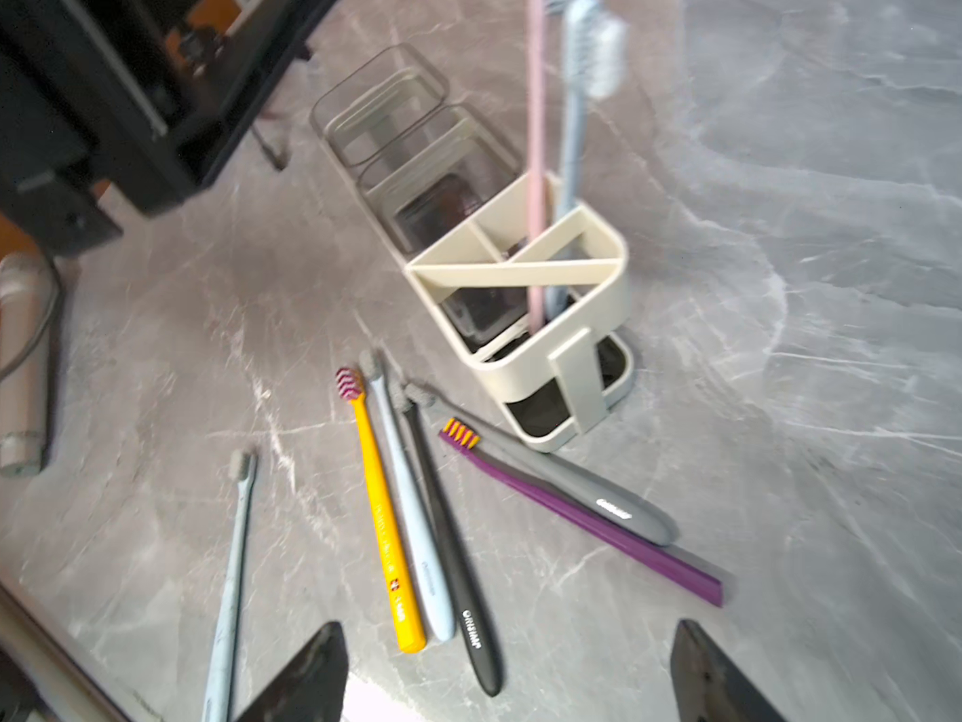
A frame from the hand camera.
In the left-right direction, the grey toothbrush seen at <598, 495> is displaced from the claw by 5 cm to the right.
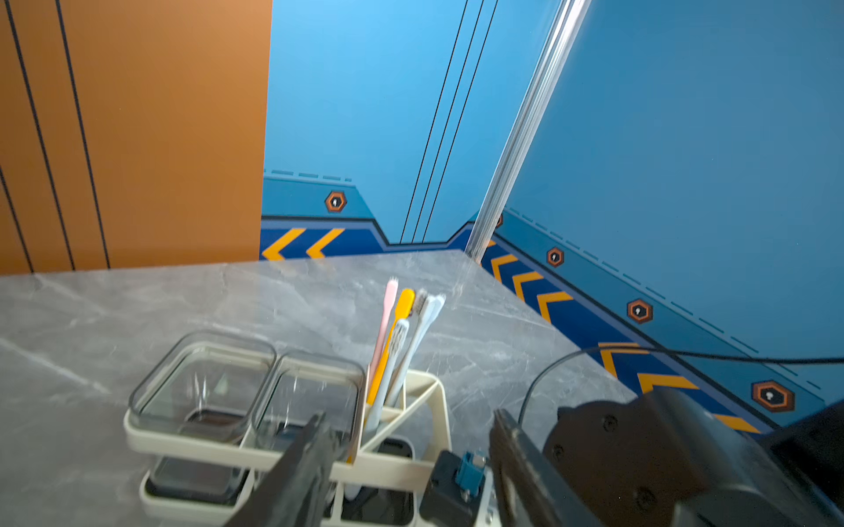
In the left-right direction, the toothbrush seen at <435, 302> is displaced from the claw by 2 cm to the right.
